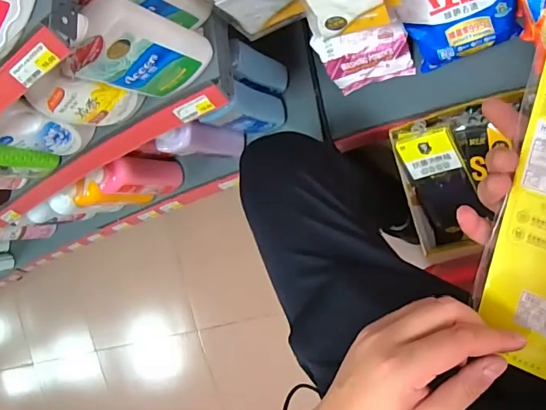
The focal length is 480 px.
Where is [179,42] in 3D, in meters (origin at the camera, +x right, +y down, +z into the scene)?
(-0.133, -0.205, 0.592)

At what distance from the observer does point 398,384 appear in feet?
0.830

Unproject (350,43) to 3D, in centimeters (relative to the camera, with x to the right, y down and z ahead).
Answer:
(12.9, -30.5, 86.6)

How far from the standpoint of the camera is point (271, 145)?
0.637 meters

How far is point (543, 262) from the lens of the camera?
0.860 feet

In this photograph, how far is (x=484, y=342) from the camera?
252mm

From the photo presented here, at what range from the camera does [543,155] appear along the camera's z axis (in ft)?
0.851

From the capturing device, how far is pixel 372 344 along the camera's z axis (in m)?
0.278

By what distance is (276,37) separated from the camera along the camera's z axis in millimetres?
919

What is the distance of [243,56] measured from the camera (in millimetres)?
848

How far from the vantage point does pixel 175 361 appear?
1.473m

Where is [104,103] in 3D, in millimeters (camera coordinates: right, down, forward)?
(-255, -146, 662)
